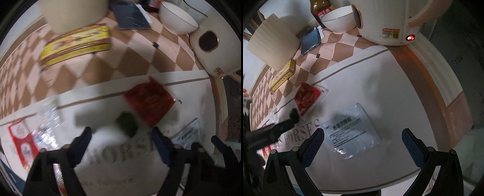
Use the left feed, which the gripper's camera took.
Query: Between the checked cloth at x=105, y=66 and the spot at pixel x=142, y=120, what's the distance, in cm? Number only.
Result: 11.4
Query: Between the spot at pixel x=101, y=119 and the spot at pixel x=165, y=88, what's the distance, in cm? Number only.
Result: 12.5
Query: Between the spot at pixel x=118, y=140 and the spot at pixel x=129, y=70, what's the distance, in cm? Number only.
Result: 12.0
Query: Between the spot at pixel x=118, y=108 and the spot at pixel x=126, y=104, what's the distance, in cm? Number only.
Result: 1.4
Query: Estimate depth: the spot at pixel x=101, y=119. Measure in cm. Number only.
Result: 14.2
Query: How far into the scene is the spot at pixel x=129, y=70, counting from the camera, in cm? Number only.
Result: 15.6
Query: What depth does the camera see the checked cloth at x=105, y=66 at, in cm? Number only.
Result: 15.4
